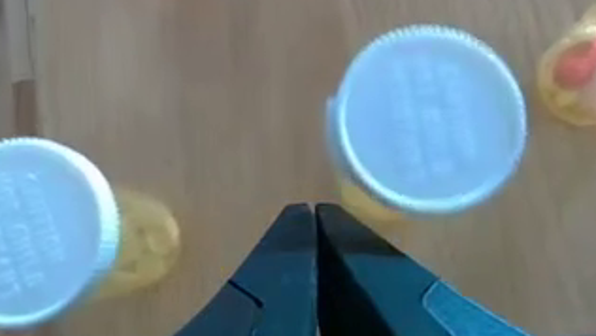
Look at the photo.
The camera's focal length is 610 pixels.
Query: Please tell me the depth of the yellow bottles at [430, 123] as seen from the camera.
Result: 8.6 cm
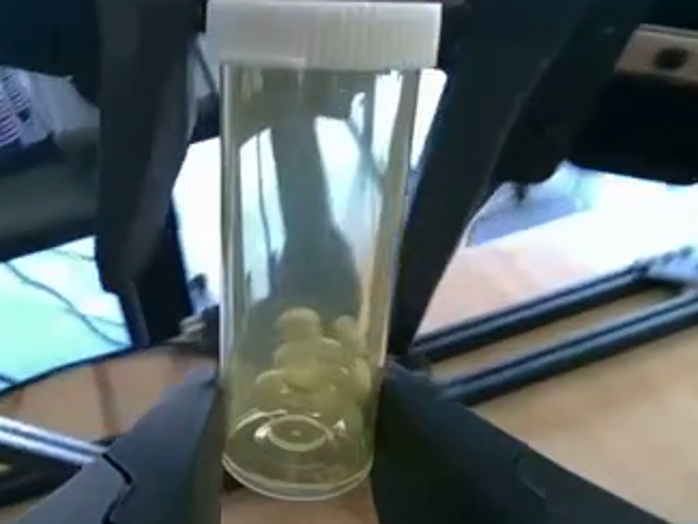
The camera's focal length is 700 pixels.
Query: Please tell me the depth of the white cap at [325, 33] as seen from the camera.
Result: 7.9 cm
